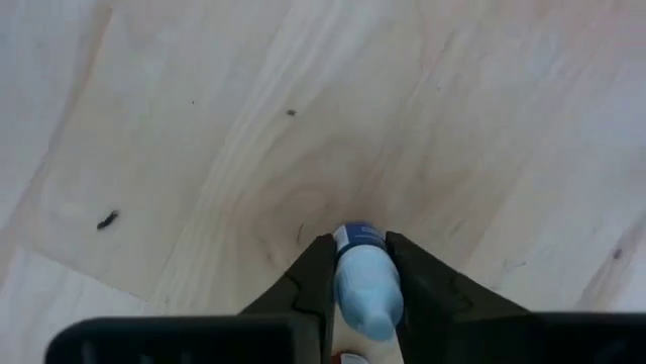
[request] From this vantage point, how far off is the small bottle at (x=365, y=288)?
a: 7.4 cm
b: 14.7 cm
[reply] a: 7.4 cm
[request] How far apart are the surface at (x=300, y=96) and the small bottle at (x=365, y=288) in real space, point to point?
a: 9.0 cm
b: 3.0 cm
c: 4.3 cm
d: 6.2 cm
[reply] d: 6.2 cm
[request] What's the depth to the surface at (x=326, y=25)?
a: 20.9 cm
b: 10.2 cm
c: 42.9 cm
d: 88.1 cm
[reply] b: 10.2 cm
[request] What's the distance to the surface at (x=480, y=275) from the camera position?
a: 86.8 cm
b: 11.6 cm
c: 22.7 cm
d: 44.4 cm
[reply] b: 11.6 cm
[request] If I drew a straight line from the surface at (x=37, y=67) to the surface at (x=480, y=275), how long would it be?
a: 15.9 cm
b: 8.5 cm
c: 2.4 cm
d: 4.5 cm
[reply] a: 15.9 cm
